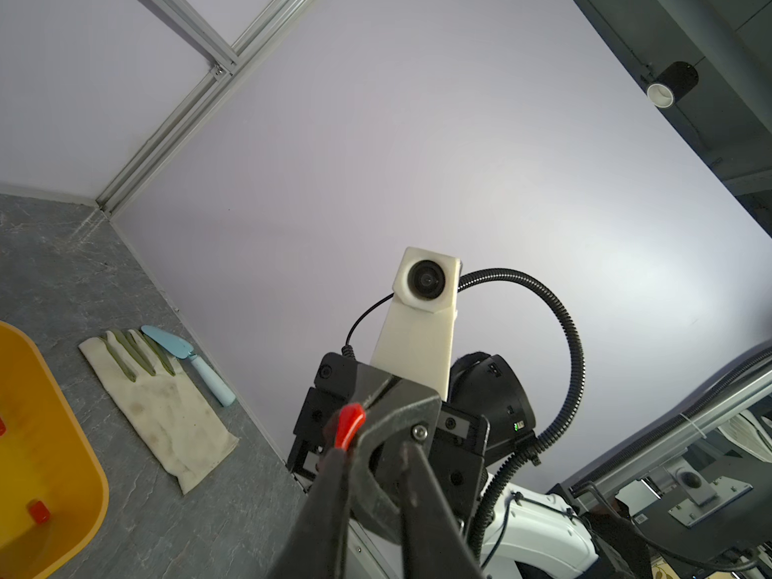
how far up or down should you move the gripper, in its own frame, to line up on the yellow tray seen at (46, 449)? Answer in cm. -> 21.9 cm down
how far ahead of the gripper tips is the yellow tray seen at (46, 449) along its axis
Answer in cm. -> Approx. 17.2 cm
